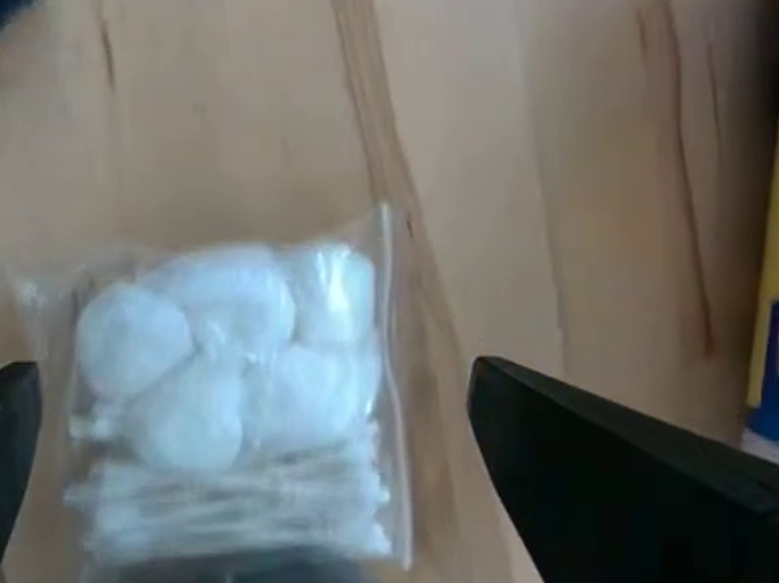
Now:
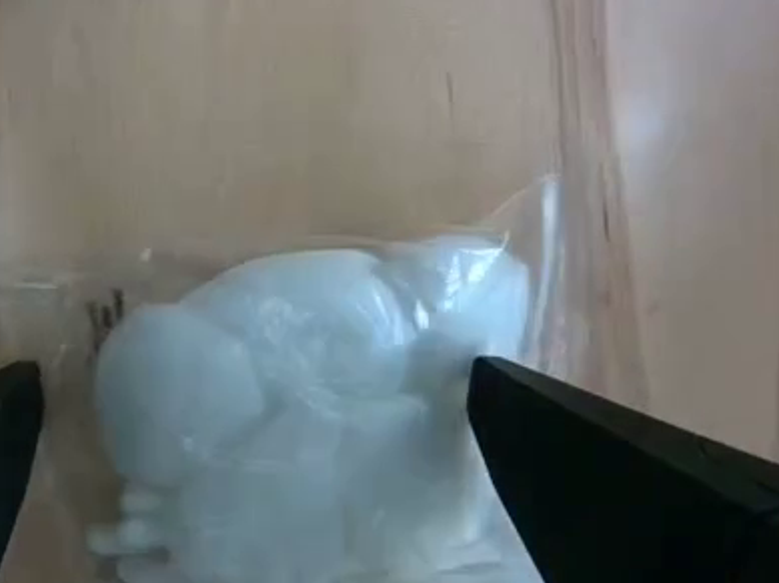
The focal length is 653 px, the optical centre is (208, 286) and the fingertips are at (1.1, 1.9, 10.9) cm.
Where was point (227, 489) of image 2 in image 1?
[167, 401]
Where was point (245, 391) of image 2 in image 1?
[181, 340]
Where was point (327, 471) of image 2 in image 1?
[236, 390]
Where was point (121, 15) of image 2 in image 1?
[51, 126]
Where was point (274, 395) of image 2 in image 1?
[200, 342]
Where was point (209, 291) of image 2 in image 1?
[156, 275]
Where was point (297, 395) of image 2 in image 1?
[216, 342]
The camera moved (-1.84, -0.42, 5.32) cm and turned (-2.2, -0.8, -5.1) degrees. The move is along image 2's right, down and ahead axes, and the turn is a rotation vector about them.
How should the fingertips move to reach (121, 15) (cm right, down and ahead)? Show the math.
Match in image 1: (51, 126)
Lens distortion: small
With the camera's turn undone = (51, 126) rotated by (2.2, 0.8, 5.1) degrees = (75, 87)
Parallax in y = 87 − 15 = 72 px
Pixels from centre = 87 − 286 = -199 px
Depth = (focal length × move down − pixels from centre × move ahead) / parallax = (653 × (-0.42) − (-199) × 5.32) / 72 = (-274.26 − (-1058.68)) / 72 = 784.42 / 72 = 10.9 cm
Right of the camera = (x − centre x) × depth / focal length = (121 − 208) × 10.9 / 653 = -1.5 cm
Down from the camera = (y − centre y) × depth / focal length = (15 − 286) × 10.9 / 653 = -4.5 cm
From the fingertips = (right, down, depth) − fingertips = (-1.5, -4.5, 10.9) − (1.1, 1.9, 10.9) = (-2.6, -6.4, 0.0) cm
Between the fingers? no
